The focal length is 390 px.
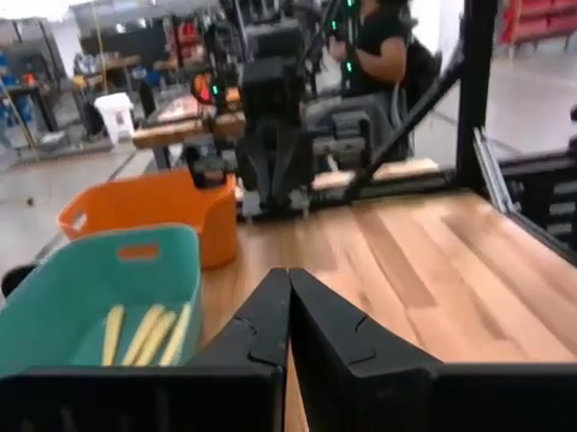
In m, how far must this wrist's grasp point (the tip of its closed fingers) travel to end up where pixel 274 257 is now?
0.519

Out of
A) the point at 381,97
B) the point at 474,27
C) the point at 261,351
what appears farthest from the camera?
the point at 381,97

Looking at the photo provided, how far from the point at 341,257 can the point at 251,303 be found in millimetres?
532

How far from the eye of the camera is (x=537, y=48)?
5.515m

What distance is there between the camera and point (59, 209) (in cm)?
329.9

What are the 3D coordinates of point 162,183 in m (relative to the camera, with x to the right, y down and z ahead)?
(-0.232, -0.061, 0.701)

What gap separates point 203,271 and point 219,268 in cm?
2.6

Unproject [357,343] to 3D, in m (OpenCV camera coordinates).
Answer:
(0.011, 0.021, 0.065)

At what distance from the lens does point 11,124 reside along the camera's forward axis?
4.773 m

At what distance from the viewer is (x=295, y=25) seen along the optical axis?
415mm

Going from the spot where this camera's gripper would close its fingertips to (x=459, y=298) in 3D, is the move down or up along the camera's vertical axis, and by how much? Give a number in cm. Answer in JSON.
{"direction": "down", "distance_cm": 8.1}

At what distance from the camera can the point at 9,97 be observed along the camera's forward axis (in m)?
4.526

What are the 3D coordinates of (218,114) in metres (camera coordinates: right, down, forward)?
(-0.323, -0.463, 1.758)

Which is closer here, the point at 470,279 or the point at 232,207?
the point at 470,279

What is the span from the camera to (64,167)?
454.3cm

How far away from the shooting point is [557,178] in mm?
755

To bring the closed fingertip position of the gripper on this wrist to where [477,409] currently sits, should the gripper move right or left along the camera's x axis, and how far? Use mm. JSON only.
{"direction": "right", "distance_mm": 17}

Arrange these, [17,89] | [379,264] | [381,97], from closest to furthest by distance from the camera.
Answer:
1. [379,264]
2. [381,97]
3. [17,89]

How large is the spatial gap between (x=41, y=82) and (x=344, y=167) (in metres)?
5.613

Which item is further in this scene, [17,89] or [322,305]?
[17,89]

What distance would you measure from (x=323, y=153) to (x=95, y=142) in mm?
5455

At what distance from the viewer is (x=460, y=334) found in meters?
0.439

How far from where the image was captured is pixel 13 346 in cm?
36.5

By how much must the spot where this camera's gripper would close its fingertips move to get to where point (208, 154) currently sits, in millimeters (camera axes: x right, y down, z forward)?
(-85, -85, 296)

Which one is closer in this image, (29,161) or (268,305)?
(268,305)

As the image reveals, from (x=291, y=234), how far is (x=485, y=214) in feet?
1.052

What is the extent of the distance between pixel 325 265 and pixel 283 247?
0.298 feet
